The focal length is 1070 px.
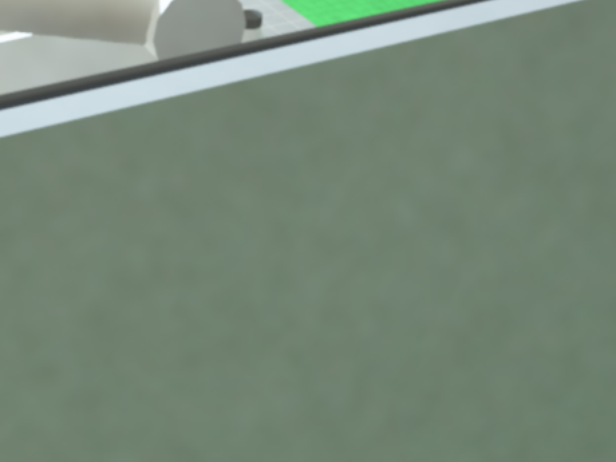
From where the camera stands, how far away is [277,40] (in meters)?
0.652

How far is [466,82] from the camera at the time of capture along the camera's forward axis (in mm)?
559

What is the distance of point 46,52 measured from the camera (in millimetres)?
1158

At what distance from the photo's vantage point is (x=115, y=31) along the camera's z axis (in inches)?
31.25
